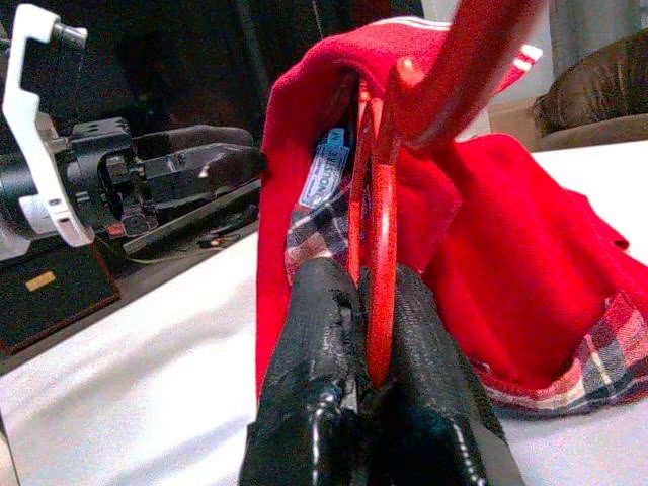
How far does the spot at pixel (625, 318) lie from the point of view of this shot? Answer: 0.190 m
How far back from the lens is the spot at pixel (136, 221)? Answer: 0.217 m
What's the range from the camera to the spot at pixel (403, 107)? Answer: 0.062 m
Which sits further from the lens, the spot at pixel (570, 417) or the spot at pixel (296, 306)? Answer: the spot at pixel (570, 417)
